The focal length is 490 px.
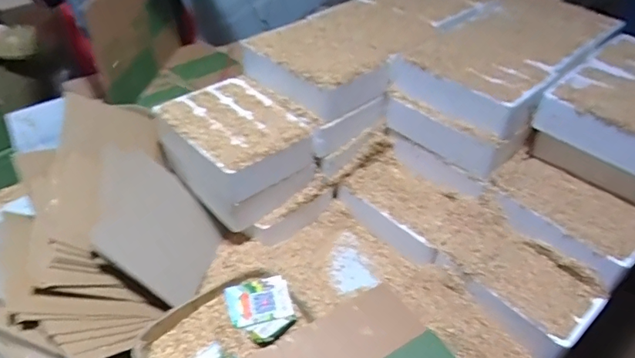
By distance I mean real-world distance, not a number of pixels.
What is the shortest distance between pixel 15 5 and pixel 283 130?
67.77 inches

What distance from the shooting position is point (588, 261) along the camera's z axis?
0.811m

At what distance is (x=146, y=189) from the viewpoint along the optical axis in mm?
837

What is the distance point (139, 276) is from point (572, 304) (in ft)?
2.237

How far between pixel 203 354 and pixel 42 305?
22.2 centimetres

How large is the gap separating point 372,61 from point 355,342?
48.8cm

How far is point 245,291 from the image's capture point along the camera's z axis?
745 mm

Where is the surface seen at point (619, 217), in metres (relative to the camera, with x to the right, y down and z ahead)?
(0.530, 0.067, 0.865)

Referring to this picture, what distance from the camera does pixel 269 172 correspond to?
858 millimetres

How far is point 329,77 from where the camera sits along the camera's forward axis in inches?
32.61

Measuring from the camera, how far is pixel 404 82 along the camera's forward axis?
991mm

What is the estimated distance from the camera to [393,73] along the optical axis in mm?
958

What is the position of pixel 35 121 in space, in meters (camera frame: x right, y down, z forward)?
(-0.686, -0.140, 1.203)

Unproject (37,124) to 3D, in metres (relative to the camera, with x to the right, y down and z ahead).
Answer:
(-0.684, -0.133, 1.207)

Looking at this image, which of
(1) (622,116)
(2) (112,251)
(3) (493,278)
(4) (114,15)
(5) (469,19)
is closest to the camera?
(2) (112,251)

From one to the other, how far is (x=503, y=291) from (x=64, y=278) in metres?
0.663

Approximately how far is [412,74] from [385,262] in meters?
0.361

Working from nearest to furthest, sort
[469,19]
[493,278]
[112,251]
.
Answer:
1. [112,251]
2. [493,278]
3. [469,19]

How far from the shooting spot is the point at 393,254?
92.0 cm

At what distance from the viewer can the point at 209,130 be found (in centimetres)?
83.7

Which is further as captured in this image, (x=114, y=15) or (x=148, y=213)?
(x=114, y=15)

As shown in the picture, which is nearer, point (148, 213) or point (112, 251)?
point (112, 251)

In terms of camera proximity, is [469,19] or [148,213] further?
[469,19]
